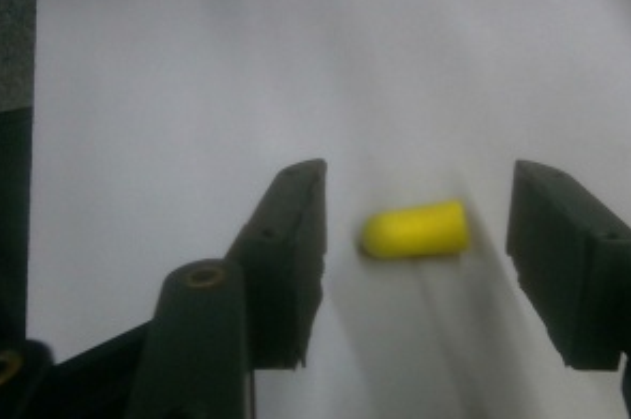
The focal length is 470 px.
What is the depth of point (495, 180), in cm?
12.6
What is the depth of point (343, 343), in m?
0.108
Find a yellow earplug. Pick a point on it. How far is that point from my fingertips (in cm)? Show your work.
Where the fingertips would meet: pixel (412, 189), depth: about 11.2 cm
Yellow earplug: pixel (418, 231), depth: about 11.0 cm
Forward = object depth - fingertip depth = 11.0 - 11.2 = -0.2 cm
Right of the fingertips: about 0.1 cm
Down from the fingertips: about 1.0 cm
Total distance = sqrt(forward^2 + right^2 + down^2) = sqrt((-0.2)^2 + 0.1^2 + 1.0^2) = 1.0 cm
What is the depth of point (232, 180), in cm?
12.4
